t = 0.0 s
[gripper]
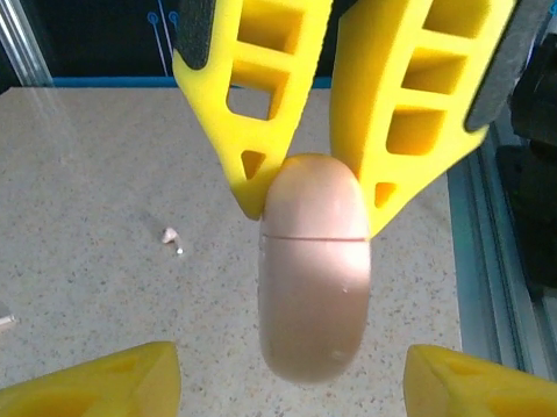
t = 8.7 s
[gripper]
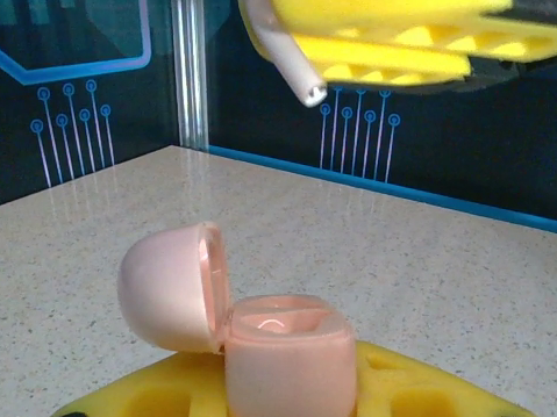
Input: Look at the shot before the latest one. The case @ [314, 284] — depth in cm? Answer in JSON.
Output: {"result_cm": 7.7}
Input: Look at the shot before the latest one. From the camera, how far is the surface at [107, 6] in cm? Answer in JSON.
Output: {"result_cm": 71.3}
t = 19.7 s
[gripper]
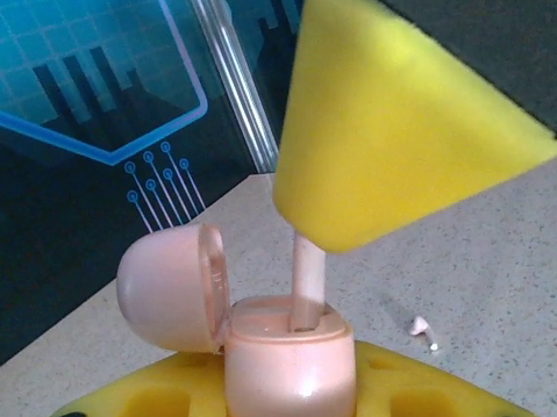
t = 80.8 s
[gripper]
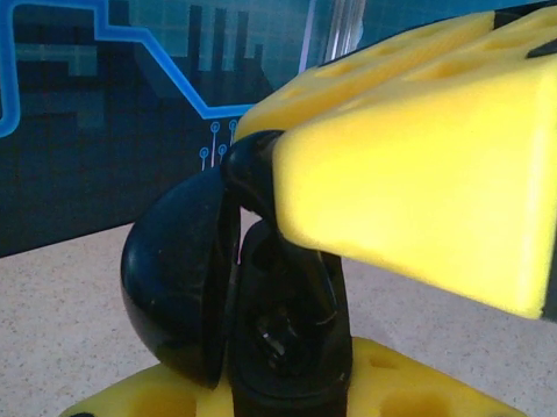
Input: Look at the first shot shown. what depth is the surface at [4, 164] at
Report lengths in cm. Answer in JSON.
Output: {"result_cm": 56.9}
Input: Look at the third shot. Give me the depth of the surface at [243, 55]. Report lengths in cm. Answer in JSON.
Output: {"result_cm": 80.1}
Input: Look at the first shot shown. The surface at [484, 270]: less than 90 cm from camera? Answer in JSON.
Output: {"result": true}
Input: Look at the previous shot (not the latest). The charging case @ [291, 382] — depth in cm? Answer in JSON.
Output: {"result_cm": 6.0}
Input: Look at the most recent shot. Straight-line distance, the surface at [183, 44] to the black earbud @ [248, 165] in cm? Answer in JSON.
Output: {"result_cm": 59.3}
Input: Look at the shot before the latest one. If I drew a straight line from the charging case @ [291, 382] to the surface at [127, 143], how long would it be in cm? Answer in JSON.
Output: {"result_cm": 66.3}
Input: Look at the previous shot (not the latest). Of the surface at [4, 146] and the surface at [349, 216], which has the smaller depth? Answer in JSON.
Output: {"result": "surface at [349, 216]"}
